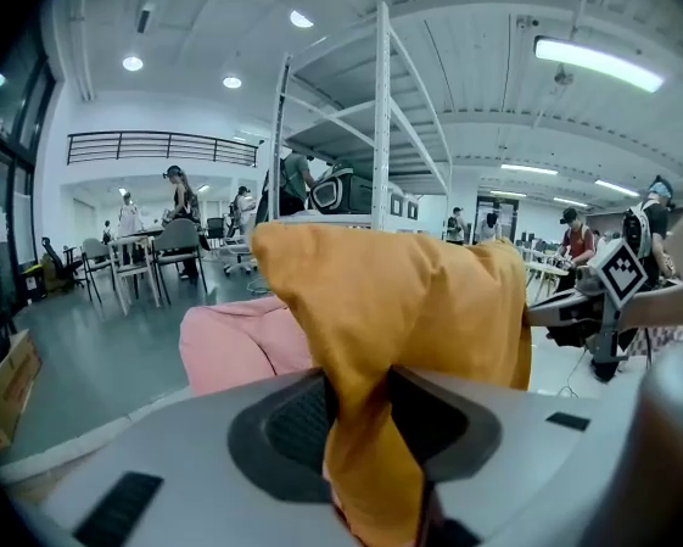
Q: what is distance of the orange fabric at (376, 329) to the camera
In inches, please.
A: 3.8
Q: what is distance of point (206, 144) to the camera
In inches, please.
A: 151.7
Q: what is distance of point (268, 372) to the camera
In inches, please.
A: 10.7
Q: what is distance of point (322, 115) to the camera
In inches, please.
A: 23.2
